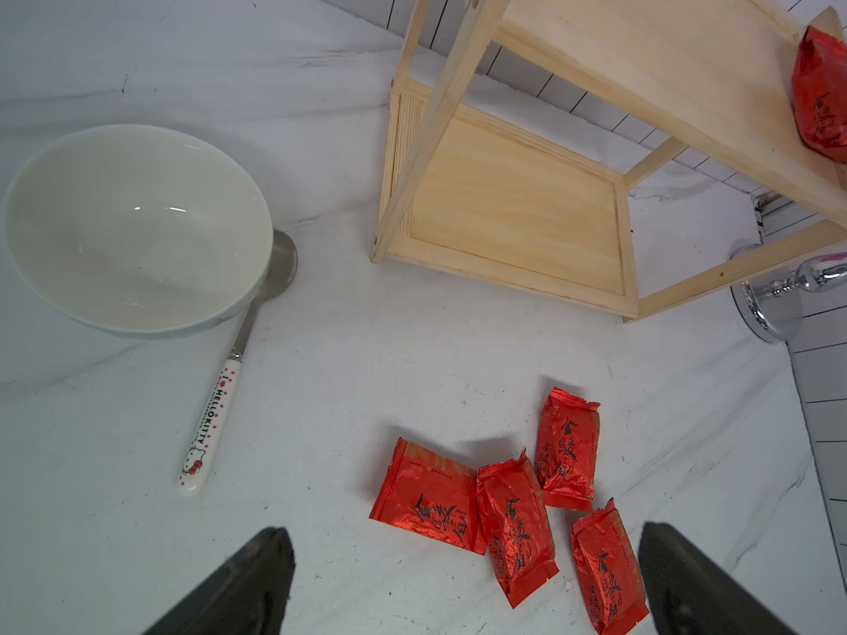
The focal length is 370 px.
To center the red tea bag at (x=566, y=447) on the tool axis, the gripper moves 10.0 cm right and 14.4 cm down.
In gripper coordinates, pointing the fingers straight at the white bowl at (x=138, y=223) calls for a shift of 20.8 cm left and 3.7 cm up.
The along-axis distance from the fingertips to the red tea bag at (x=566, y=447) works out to 18.4 cm.
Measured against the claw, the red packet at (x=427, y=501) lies left.
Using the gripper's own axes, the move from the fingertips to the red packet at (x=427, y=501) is 1.8 cm left, 13.9 cm down and 12.6 cm forward.
